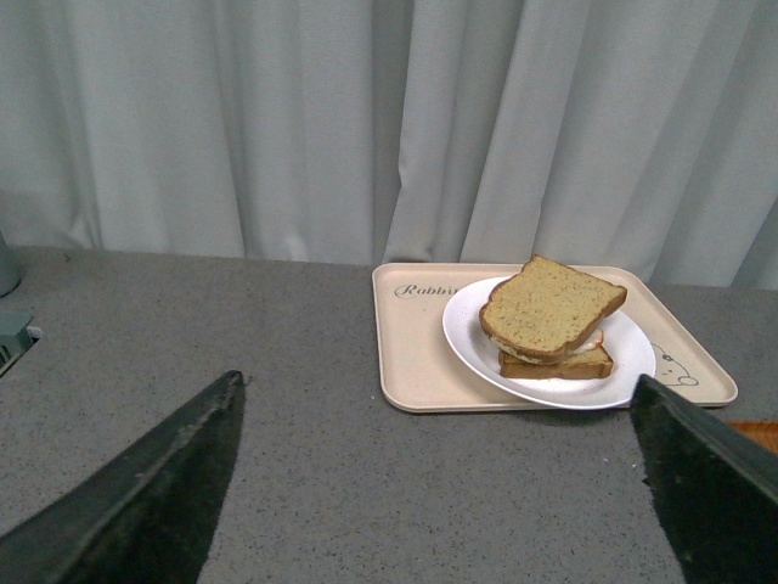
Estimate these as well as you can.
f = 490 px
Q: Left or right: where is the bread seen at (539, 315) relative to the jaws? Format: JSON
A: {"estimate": "right"}
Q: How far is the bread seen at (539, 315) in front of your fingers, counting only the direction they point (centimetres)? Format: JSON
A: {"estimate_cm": 35}
